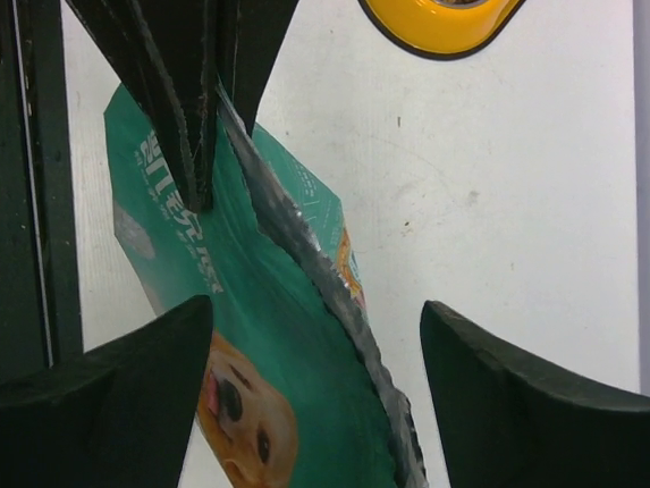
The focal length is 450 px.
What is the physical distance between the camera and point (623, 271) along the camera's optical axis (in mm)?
606

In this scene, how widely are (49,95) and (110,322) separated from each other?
226 mm

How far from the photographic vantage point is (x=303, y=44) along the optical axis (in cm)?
48.9

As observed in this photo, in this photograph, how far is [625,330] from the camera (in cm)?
60.8

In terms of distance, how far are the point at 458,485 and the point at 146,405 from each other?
7.7 centimetres

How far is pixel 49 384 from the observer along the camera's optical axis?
0.075m

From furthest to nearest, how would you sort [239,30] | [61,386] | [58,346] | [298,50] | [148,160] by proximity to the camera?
[298,50] > [58,346] > [148,160] > [239,30] > [61,386]

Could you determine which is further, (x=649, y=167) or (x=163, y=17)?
(x=649, y=167)

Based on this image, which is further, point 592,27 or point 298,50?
point 592,27

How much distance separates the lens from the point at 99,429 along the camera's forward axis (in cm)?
7.4

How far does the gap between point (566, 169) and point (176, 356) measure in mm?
600

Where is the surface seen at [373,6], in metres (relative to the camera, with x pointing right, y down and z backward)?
(0.055, -0.266, -0.501)

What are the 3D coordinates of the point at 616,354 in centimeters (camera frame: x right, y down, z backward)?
(40.1, 15.2, -60.5)

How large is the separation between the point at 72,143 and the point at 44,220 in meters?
0.079

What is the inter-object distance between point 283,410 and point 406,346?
0.384 metres

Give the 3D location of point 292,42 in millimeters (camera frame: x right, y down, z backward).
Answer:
(-36, -218, -485)

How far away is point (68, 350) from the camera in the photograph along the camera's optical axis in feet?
1.413

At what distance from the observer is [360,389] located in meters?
0.125

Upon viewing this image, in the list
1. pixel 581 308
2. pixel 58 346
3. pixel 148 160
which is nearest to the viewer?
pixel 148 160

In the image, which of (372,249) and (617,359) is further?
(617,359)

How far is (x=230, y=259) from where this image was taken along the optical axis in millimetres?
135

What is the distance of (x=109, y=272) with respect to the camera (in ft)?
1.439

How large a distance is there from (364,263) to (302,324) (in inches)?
15.16
